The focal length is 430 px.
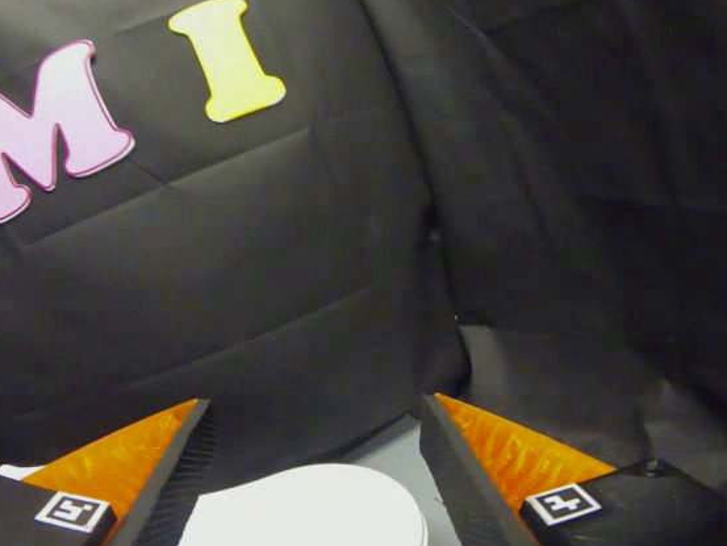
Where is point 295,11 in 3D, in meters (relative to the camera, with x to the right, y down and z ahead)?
(-0.140, -0.669, 0.789)

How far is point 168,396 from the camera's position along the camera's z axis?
815mm

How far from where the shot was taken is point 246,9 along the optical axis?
2.476 feet

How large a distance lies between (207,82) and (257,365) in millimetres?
682

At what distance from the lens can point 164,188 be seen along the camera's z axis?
748 millimetres

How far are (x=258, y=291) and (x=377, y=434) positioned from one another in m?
0.624

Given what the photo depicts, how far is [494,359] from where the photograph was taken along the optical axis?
1.065m

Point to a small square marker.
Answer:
(72, 512)

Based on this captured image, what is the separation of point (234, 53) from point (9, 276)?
0.718 meters

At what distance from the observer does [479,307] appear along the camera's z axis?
3.414 ft

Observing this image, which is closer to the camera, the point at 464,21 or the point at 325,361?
the point at 464,21

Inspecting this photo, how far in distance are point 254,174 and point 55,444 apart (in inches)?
34.29

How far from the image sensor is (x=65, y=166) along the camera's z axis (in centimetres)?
67.1

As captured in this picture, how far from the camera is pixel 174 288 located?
778mm

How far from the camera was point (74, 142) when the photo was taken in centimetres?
67.1

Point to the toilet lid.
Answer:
(289, 544)

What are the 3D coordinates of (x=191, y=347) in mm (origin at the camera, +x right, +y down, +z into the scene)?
(-342, 180, 811)
